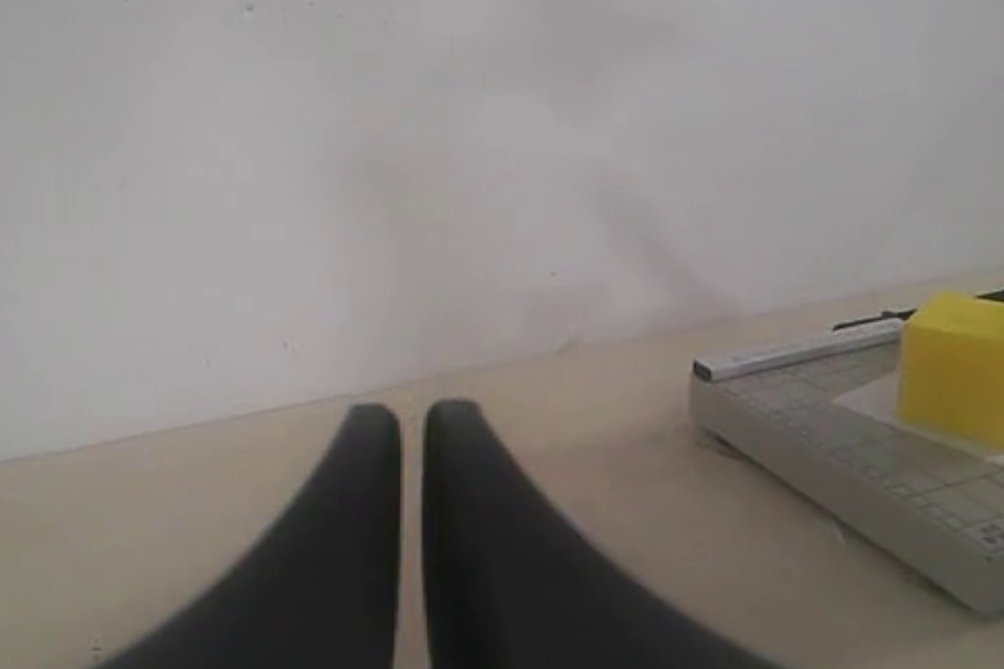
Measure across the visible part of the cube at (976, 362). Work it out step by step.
Actual size ~ 8.4 cm
Opposite edges: (962, 439), (988, 300)
Apparent size = sqrt((988 - 962)**2 + (439 - 300)**2) = 141 px
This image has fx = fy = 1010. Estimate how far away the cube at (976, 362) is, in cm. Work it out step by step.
Distance = focal length * actual size / apparent size = 1010 * 8.4 / 141 = 60.2 cm
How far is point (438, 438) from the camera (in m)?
0.11
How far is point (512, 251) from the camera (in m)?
0.76
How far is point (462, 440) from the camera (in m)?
0.10
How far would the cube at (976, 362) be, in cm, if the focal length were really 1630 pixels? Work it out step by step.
Distance = focal length * actual size / apparent size = 1630 * 8.4 / 141 = 97.1 cm
